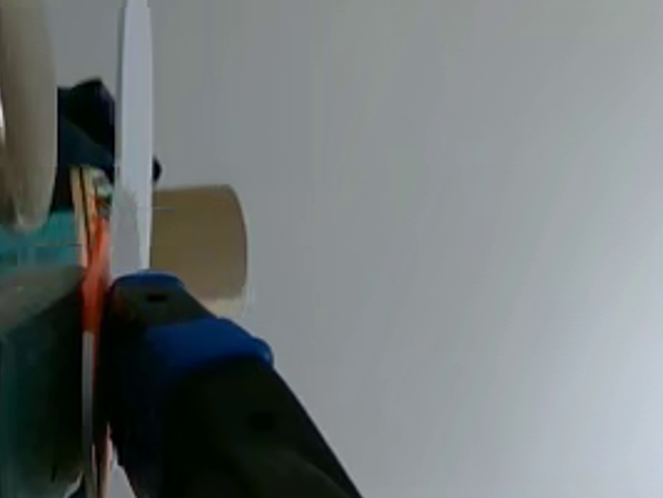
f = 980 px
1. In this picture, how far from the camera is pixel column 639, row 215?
125.6 cm
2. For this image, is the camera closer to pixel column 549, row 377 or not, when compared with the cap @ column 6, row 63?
No
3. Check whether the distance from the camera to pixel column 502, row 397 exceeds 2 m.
No
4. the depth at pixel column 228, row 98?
103.7 cm
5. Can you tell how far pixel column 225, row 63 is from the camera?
100.6 cm
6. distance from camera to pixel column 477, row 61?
105.5 cm
